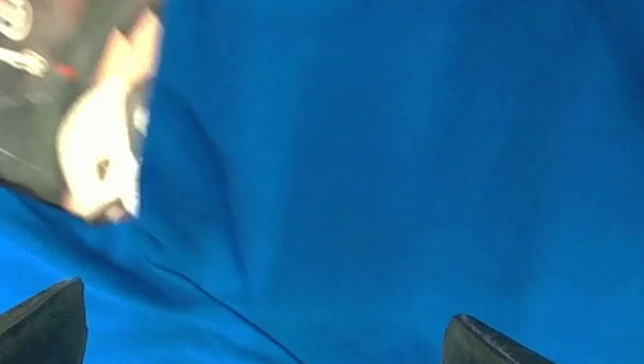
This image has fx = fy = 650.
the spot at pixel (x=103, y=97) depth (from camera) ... 0.17 m
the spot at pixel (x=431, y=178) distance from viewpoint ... 0.16 m
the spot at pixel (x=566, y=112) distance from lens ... 0.16 m
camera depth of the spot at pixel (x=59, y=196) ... 0.18 m
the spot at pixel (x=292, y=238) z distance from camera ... 0.17 m
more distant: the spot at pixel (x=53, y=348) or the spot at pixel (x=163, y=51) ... The spot at pixel (x=163, y=51)
